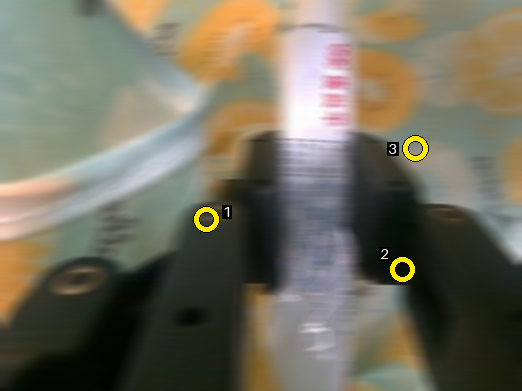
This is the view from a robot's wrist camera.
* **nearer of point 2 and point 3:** Point 2
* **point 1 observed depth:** 7.9 cm
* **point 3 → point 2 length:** 10.2 cm
